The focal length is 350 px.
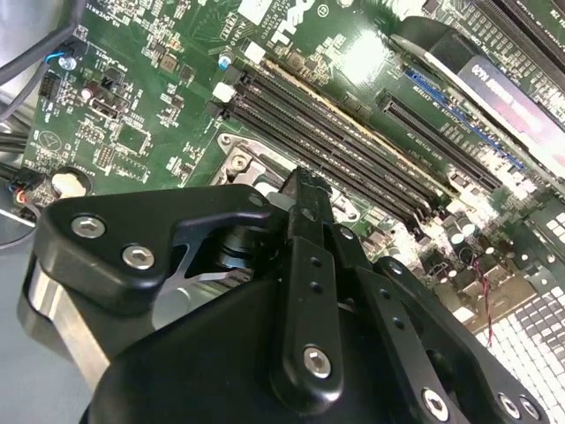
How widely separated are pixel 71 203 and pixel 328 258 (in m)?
0.06

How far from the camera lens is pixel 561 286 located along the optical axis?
210 mm

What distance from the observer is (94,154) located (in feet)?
0.68

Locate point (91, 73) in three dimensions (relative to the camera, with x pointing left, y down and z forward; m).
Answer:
(0.098, -0.071, 0.179)

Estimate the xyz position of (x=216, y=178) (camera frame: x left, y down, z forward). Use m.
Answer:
(0.038, -0.019, 0.208)

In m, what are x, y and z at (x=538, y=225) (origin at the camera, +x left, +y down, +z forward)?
(-0.163, 0.010, 0.220)

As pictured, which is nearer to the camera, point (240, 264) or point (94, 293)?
point (94, 293)

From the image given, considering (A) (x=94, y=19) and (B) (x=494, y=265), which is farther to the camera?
(B) (x=494, y=265)

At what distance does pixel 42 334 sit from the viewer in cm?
7.7

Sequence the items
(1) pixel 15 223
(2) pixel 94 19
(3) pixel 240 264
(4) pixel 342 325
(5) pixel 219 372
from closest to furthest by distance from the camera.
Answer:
(5) pixel 219 372
(4) pixel 342 325
(3) pixel 240 264
(2) pixel 94 19
(1) pixel 15 223

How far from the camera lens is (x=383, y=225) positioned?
23.3 centimetres

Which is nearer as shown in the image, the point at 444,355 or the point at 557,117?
the point at 444,355

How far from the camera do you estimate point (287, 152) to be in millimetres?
202

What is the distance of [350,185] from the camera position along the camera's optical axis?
21.2 centimetres

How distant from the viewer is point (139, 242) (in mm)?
74

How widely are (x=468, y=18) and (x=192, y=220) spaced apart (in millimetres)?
161

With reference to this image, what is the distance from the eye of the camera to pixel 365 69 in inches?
6.93

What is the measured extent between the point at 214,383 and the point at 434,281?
0.24 meters

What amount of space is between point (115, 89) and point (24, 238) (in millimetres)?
113

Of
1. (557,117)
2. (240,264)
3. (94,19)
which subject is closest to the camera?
(240,264)

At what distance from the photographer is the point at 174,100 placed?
186mm

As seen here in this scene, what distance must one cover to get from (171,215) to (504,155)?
0.20 metres
